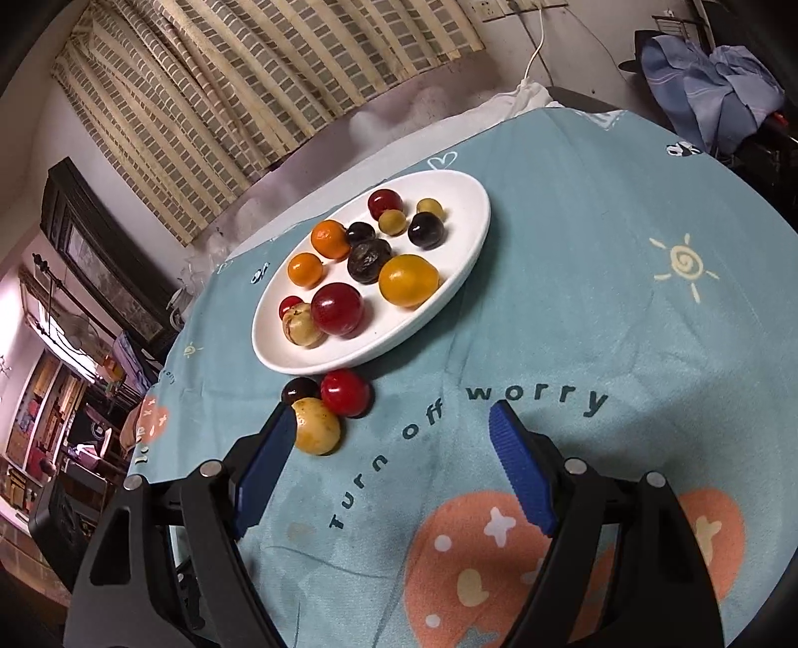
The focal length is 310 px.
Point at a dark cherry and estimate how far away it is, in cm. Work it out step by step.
Location: (425, 233)
Edges: (411, 222), (442, 239)
Apparent size = sqrt((442 - 411)**2 + (239 - 222)**2) = 35 px
Real size ~ 3.0 cm
Distance = focal length * real size / apparent size = 310 * 3.0 / 35 = 26.6 cm
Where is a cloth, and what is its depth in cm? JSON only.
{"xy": [627, 300], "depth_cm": 12.7}
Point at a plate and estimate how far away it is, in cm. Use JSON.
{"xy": [380, 322], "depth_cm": 23.3}
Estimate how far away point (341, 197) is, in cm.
50.8
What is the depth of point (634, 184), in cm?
15.7
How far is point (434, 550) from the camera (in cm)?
11.6
